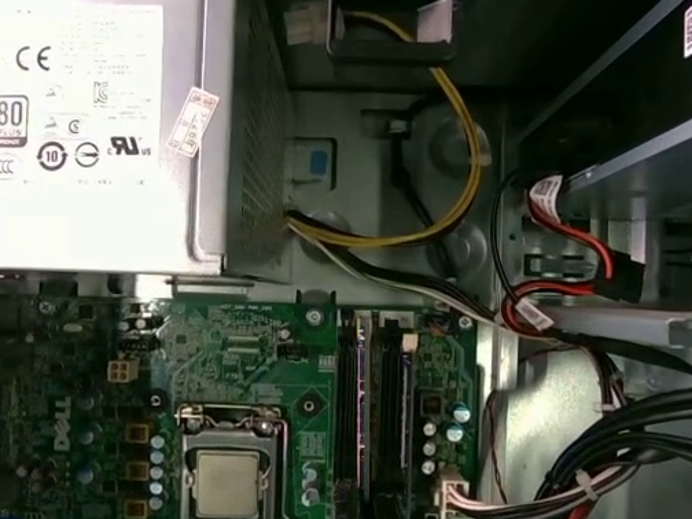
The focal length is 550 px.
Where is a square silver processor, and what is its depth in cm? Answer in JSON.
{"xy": [225, 492], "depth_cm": 25.8}
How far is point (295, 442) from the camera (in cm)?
26.3
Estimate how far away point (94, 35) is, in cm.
12.4
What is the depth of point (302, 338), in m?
0.27
